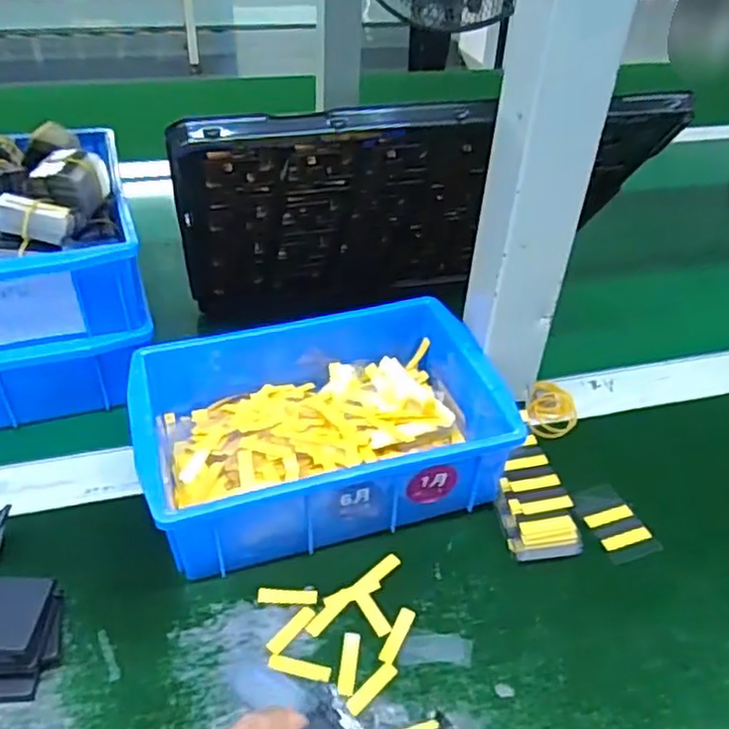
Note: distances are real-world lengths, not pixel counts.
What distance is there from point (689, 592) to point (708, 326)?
2034 mm

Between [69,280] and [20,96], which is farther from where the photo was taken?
[20,96]

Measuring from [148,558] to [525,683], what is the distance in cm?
20.3

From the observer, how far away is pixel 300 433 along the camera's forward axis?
1.333 ft

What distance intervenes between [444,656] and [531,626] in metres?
0.05

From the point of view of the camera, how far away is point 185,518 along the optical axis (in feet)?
1.06

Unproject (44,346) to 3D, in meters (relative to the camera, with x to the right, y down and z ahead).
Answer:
(-0.192, -0.011, 0.413)

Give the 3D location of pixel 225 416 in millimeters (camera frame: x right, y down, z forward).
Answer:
(-85, 32, 423)

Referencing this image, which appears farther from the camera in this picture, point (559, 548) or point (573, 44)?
point (559, 548)

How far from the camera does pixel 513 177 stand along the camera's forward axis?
35.0 cm

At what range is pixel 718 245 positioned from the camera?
1953mm

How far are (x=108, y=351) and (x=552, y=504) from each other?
0.29m

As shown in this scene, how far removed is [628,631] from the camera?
35.1 cm

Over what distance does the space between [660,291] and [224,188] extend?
2141 millimetres

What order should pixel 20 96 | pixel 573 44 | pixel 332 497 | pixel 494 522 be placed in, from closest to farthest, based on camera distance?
pixel 573 44 < pixel 332 497 < pixel 494 522 < pixel 20 96

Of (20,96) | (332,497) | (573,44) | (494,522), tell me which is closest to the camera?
(573,44)

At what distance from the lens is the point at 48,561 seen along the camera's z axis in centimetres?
37.1

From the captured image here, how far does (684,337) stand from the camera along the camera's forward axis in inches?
89.51

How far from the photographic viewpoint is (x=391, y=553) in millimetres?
378

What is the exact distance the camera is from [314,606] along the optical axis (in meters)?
0.35

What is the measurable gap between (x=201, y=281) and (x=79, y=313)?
0.397 ft

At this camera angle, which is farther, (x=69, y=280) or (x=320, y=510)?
(x=69, y=280)

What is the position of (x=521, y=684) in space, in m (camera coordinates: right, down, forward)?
(0.075, 0.152, 0.326)
